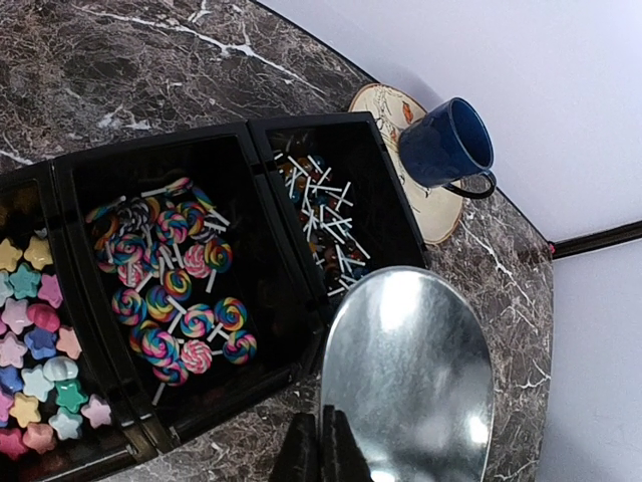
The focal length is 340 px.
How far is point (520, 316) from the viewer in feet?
1.671

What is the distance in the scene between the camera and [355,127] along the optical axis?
10.81 inches

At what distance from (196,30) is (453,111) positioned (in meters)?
0.300

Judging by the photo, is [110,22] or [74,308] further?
[110,22]

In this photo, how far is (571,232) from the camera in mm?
642

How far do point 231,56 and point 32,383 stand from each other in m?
0.331

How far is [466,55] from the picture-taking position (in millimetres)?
375

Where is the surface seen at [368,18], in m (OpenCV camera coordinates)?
(0.070, -0.279, 0.365)

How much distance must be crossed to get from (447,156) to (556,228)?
0.516 m

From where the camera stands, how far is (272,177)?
0.688ft

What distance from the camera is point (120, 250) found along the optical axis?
0.663 feet

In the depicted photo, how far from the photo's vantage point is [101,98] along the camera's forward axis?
0.232 metres

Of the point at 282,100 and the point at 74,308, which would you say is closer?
the point at 74,308

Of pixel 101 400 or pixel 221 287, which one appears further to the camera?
pixel 221 287

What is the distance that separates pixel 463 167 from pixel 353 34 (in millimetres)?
225

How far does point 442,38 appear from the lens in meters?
0.364

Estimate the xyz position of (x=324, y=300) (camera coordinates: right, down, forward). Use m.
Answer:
(0.007, 0.036, 0.210)
